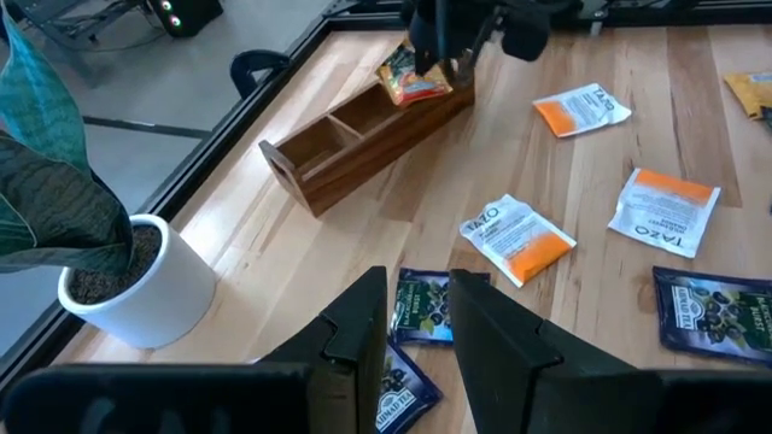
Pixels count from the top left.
How much further along its pointing direction must the tool tip go to reach the level of the wooden tray at pixel column 363, row 139 in inches? No need to be exact. Say it as you would aloud.

Twelve inches

Looking at the image, is the wooden tray at pixel column 363, row 139 situated on the gripper's left or right?

Left

